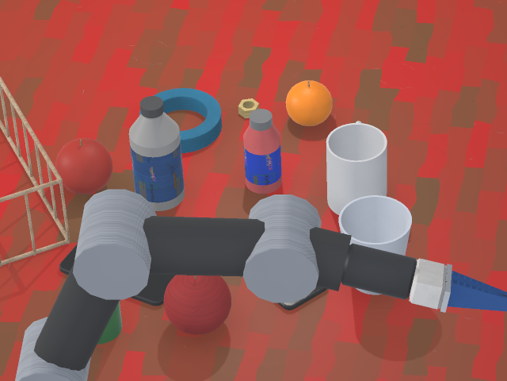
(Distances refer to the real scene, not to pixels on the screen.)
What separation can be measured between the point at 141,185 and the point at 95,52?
357 millimetres

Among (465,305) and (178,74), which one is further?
(178,74)

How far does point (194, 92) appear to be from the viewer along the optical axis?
2766mm

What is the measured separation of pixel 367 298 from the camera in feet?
8.131

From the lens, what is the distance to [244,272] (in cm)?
211.8

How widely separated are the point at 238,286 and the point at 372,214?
0.194 metres

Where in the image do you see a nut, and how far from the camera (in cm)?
[247,107], 277.1 cm

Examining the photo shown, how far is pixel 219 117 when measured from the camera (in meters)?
2.721

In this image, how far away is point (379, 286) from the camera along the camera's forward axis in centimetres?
212.8

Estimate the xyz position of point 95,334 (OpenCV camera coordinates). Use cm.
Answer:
(-17.4, 15.8, 216.8)

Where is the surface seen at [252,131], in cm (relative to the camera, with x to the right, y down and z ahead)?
(-0.2, -7.7, 258.2)

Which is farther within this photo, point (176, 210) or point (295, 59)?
point (295, 59)

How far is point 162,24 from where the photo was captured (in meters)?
2.931

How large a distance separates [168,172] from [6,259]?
0.238 metres

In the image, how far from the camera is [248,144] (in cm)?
258.9

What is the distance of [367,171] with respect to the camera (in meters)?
2.538

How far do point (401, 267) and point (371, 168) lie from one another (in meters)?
0.429

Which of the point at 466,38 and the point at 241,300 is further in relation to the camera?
the point at 466,38
